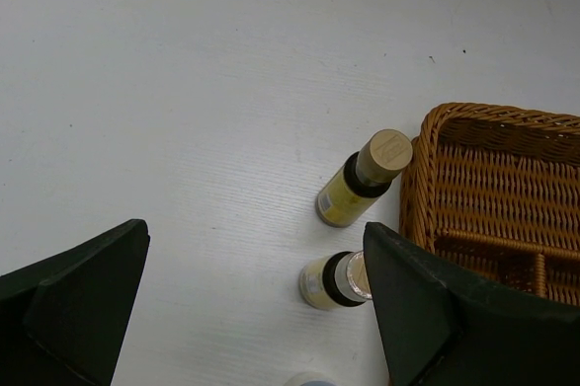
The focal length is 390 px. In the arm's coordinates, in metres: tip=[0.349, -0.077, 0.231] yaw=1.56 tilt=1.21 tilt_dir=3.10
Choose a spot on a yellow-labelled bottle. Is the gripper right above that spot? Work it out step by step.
Yellow-labelled bottle: pixel (366, 177)
Where the gripper would land: (242, 281)
Offset right in the picture ≈ 0.079 m
Offset up in the picture ≈ 0.059 m
Picture right, in the arm's axes = (cos(yaw), sin(yaw)) = (cos(1.56), sin(1.56)) = (0.011, 1.000)
Picture up, in the arm's axes = (-sin(yaw), cos(yaw)) = (-1.000, 0.011)
Move = offset right * picture right + offset up * picture up = 0.079 * (0.011, 1.000) + 0.059 * (-1.000, 0.011) = (-0.058, 0.080) m
New position = tip + move = (0.349, -0.077) + (-0.058, 0.080) = (0.291, 0.003) m
Length of the move = sqrt((-0.058)^2 + 0.080^2) = 0.099 m
Lined up (within 0.02 m)? 0.099 >= 0.02, so no
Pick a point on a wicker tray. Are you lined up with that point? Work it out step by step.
Wicker tray: pixel (495, 199)
Where the gripper would land: (242, 281)
Offset right in the picture ≈ 0.251 m
Offset up in the picture ≈ 0.082 m
Picture right, in the arm's axes = (cos(yaw), sin(yaw)) = (cos(1.56), sin(1.56)) = (0.011, 1.000)
Picture up, in the arm's axes = (-sin(yaw), cos(yaw)) = (-1.000, 0.011)
Move = offset right * picture right + offset up * picture up = 0.251 * (0.011, 1.000) + 0.082 * (-1.000, 0.011) = (-0.079, 0.252) m
New position = tip + move = (0.349, -0.077) + (-0.079, 0.252) = (0.270, 0.175) m
Length of the move = sqrt((-0.079)^2 + 0.252^2) = 0.264 m
Lined up (within 0.02 m)? 0.264 >= 0.02, so no
